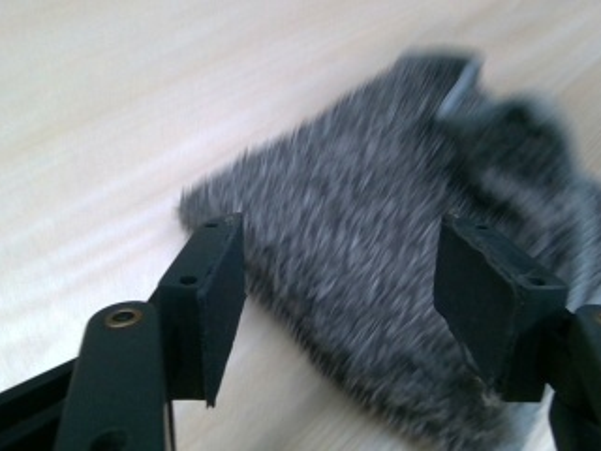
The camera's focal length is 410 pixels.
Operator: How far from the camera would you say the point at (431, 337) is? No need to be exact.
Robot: approximately 145mm
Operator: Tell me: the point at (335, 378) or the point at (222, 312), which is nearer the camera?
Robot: the point at (222, 312)
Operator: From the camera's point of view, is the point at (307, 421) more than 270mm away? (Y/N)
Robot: N
